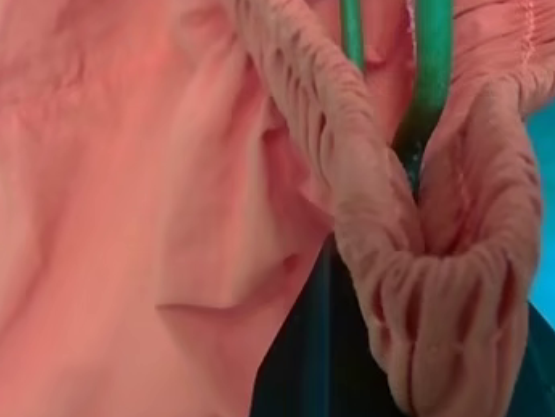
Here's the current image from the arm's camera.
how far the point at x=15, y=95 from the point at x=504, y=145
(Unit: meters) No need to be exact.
About 0.12 m

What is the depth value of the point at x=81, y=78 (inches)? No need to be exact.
About 6 in

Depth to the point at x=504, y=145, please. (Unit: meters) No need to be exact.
About 0.06 m

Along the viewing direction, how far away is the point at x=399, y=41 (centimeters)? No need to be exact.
About 10 cm

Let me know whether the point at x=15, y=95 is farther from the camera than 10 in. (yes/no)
No

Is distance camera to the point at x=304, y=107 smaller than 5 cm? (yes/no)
No

